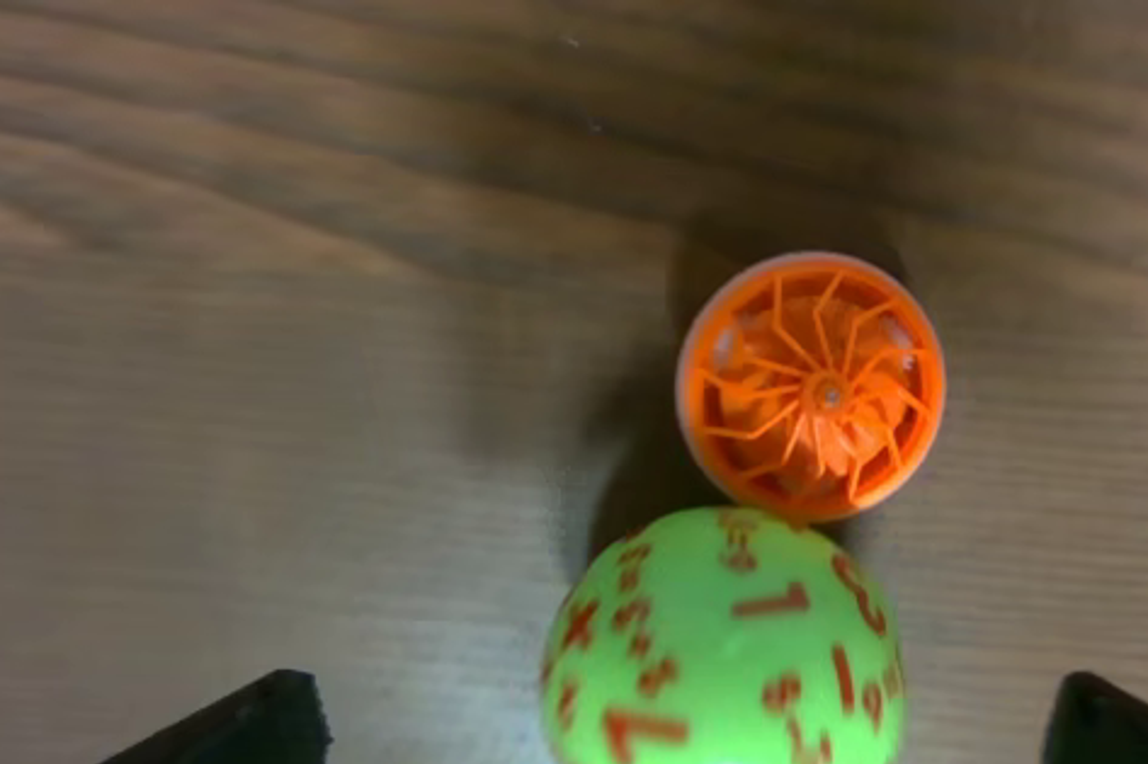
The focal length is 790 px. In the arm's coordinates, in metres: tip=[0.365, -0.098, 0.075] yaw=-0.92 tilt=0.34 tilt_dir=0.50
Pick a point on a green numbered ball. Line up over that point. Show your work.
Green numbered ball: at (722, 665)
Spot straight below the gripper: (655, 642)
Error right in the image ≈ 0.010 m
Error up in the image ≈ -0.004 m
Image right, in the arm's axes = (cos(yaw), sin(yaw)) = (cos(-0.92), sin(-0.92)) = (0.606, -0.796)
Image up, in the arm's axes = (-sin(yaw), cos(yaw)) = (0.796, 0.606)
Move = error right × image right + error up × image up = 0.010 × (0.606, -0.796) + (-0.004) × (0.796, 0.606) = (0.003, -0.010) m
Target = tip + move = (0.365, -0.098) + (0.003, -0.010) = (0.368, -0.108) m
Distance to move = √(0.003² + (-0.010)²) = 0.010 m
Lined up before the move (within 0.02 m)? 0.010 < 0.02, so yes
